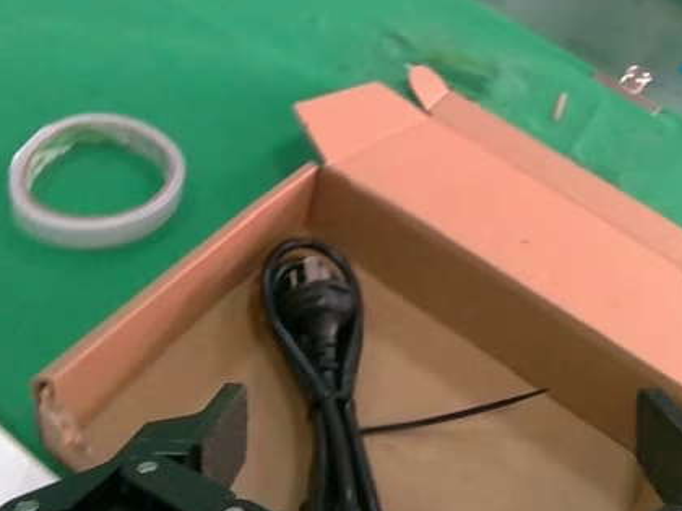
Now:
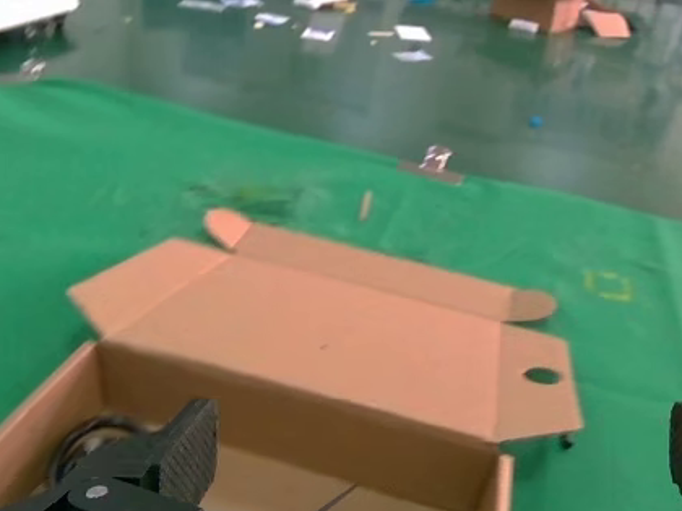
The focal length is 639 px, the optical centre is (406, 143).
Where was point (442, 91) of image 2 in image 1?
[595, 8]
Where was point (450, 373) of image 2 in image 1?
[647, 310]
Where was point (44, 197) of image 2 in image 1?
[255, 3]
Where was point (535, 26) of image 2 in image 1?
out of view
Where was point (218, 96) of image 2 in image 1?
out of view
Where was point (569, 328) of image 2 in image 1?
out of view
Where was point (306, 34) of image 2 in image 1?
out of view
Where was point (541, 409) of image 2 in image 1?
out of view
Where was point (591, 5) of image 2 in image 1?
out of view
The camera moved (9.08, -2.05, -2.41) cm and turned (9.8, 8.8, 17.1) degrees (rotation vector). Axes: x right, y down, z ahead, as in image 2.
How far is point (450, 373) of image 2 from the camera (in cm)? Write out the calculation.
Same point in image 1: (647, 310)
Lens distortion: small
With the camera's turn undone = (647, 310) rotated by (-9.8, -8.8, -17.1) degrees = (604, 354)
Disparity in x = 604 − 450 = 154 px
Pixels from centre = 604 − 406 = 198 px
Depth = (focal length × move right − pixels from centre × move ahead) ÷ disparity = (639 × 9.08 − 198 × (-2.41)) ÷ 154 = (5802.12 − (-477.18)) ÷ 154 = 6279.3 ÷ 154 = 40.8 cm
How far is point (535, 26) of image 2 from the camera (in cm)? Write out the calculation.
Same point in image 1: out of view, so can't triangulate
Depth by eye ≈ 411.8 cm
